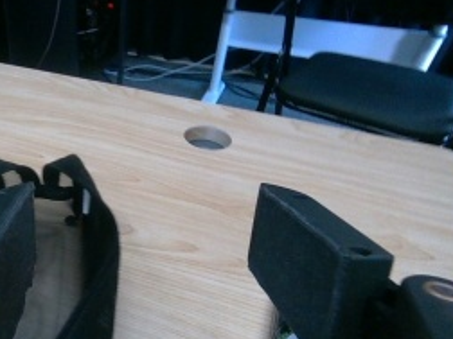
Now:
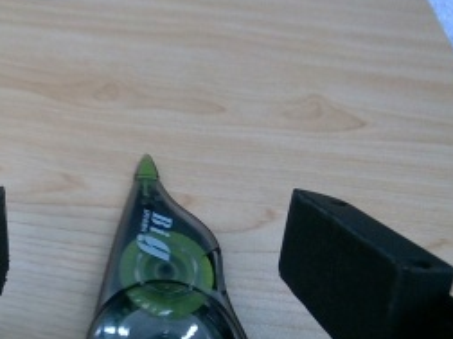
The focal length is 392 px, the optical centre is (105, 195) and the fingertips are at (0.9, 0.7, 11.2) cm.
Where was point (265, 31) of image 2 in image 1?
[359, 189]
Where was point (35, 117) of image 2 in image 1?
[214, 223]
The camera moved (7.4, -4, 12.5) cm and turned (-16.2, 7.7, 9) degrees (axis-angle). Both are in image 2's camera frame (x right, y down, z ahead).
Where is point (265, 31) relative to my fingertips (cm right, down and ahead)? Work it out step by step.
Match in image 1: (359, 189)
Lens distortion: small, but there's too little parallax to triangulate reliably
Depth ~ 22.9 cm
Right of the camera = (x - centre x) * depth / focal length = (265 - 105) * 22.9 / 392 = 9.3 cm
Down from the camera = (y - centre y) * depth / focal length = (31 - 195) * 22.9 / 392 = -9.6 cm
Offset = (right, down, depth) - fingertips = (9.3, -9.6, 22.9) - (0.9, 0.7, 11.2) = (8.4, -10.3, 11.7) cm
Is that point where the fingertips would close? no
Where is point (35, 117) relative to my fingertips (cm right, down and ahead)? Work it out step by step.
Match in image 1: (214, 223)
Lens distortion: small
Corrected for the turn = (214, 223) rotated by (16.2, -7.7, -9) degrees = (155, 98)
Parallax in x = 155 - 35 = 120 px
Pixels from centre = 155 - 105 = 50 px
Depth = (focal length * move right - pixels from centre * move ahead) / parallax = (392 * 7.4 - 50 * 12.5) / 120 = (2900.8 - 625) / 120 = 2275.8 / 120 = 19.0 cm
Right of the camera = (x - centre x) * depth / focal length = (35 - 105) * 19.0 / 392 = -3.4 cm
Down from the camera = (y - centre y) * depth / focal length = (117 - 195) * 19.0 / 392 = -3.8 cm
Offset = (right, down, depth) - fingertips = (-3.4, -3.8, 19.0) - (0.9, 0.7, 11.2) = (-4.3, -4.5, 7.8) cm
Is that point where the fingertips would close? no
